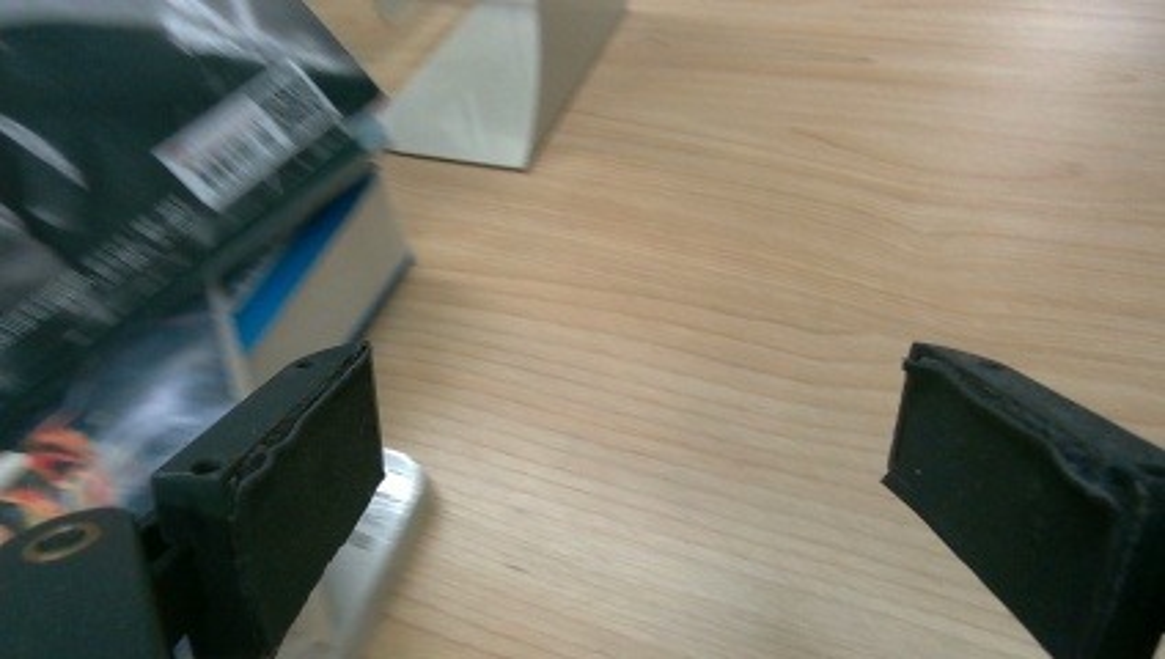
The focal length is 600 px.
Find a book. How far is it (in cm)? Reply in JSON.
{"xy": [179, 102], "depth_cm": 14.8}
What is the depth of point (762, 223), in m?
0.213
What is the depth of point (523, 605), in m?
0.147
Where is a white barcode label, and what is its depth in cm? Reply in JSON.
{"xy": [256, 130], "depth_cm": 15.4}
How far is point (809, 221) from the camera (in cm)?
21.1
